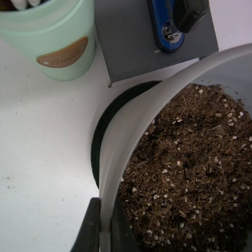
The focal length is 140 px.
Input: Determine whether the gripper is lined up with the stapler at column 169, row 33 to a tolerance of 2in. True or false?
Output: false
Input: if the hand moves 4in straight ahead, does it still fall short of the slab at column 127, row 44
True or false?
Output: true
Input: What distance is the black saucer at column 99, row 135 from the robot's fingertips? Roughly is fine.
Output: About 6in straight-line.
